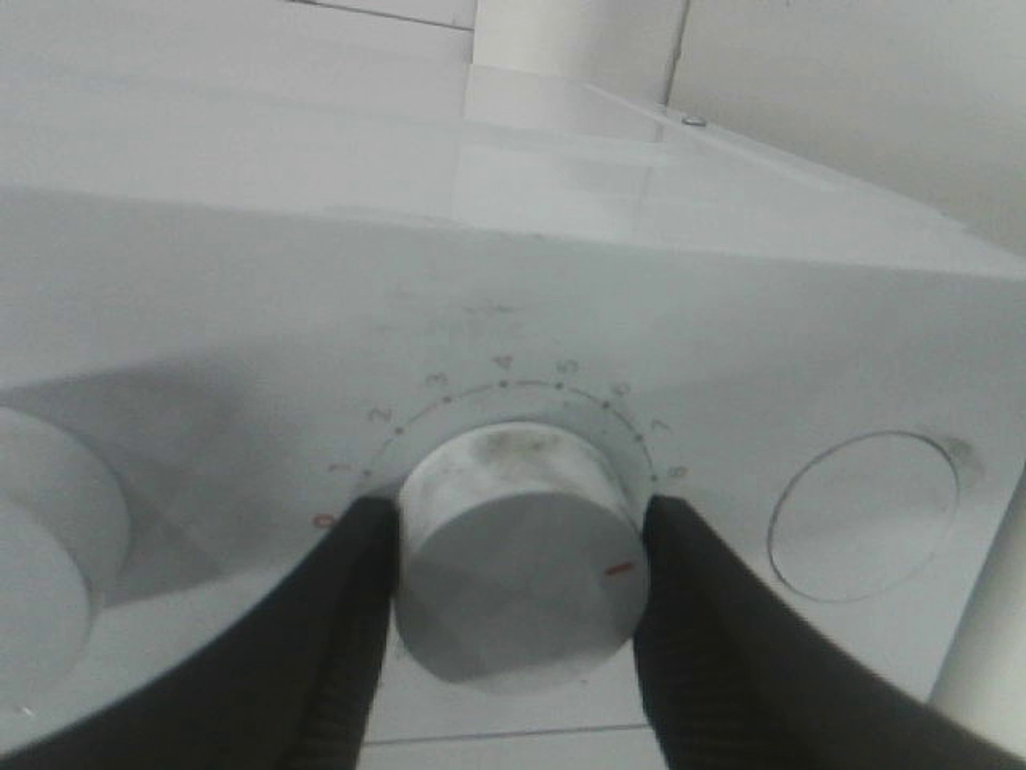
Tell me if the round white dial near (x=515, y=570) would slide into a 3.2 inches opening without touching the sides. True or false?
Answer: true
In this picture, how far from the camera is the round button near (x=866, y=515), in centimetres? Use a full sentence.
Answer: The distance between the lens and the round button near (x=866, y=515) is 13.2 centimetres.
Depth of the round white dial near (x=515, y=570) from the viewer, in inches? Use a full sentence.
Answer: From the viewpoint of this photo, the round white dial near (x=515, y=570) is 4.1 inches away.
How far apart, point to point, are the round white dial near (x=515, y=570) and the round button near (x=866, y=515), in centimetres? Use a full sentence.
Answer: From the round white dial near (x=515, y=570) to the round button near (x=866, y=515) it is 6.4 centimetres.
